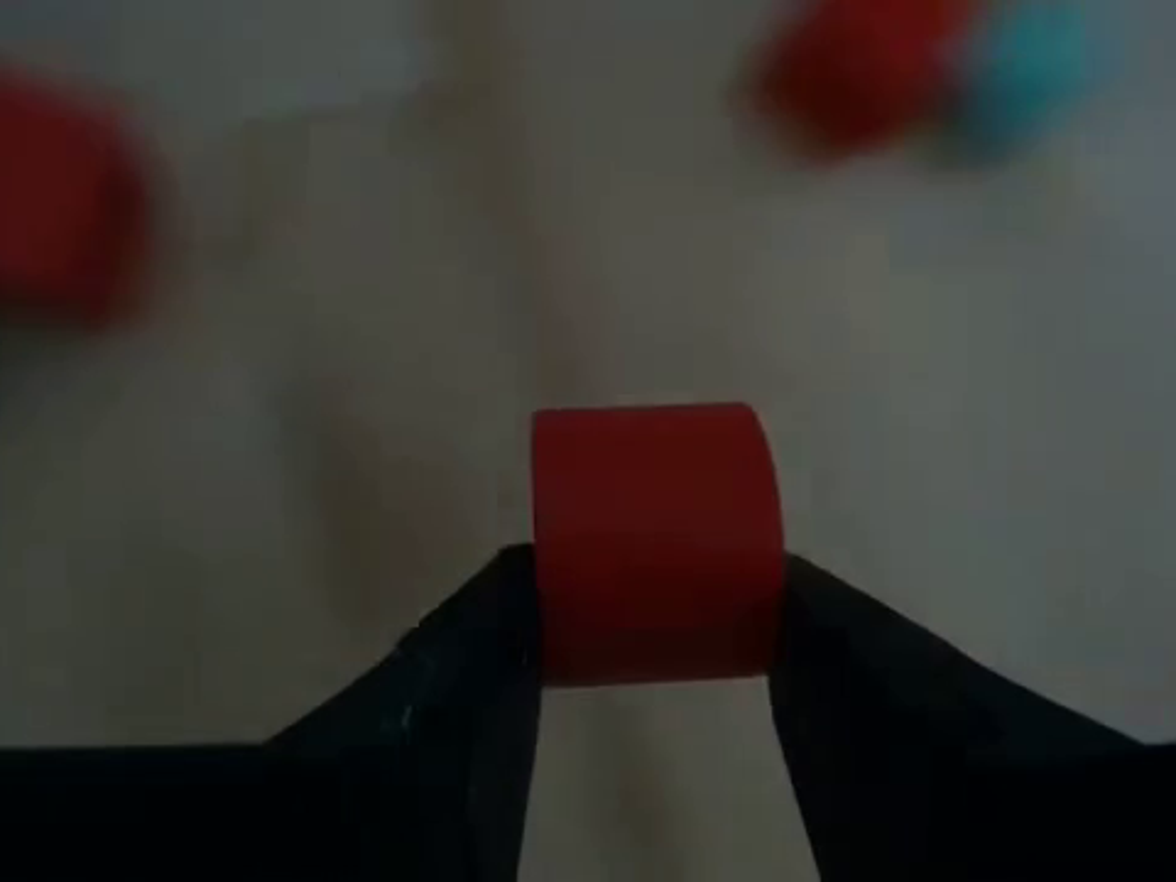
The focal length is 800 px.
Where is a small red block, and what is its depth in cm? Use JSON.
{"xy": [655, 478], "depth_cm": 9.8}
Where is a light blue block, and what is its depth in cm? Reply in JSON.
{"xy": [1030, 50], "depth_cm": 17.8}
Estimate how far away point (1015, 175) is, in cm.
19.8
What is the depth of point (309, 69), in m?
0.157
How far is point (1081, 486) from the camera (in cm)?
19.9
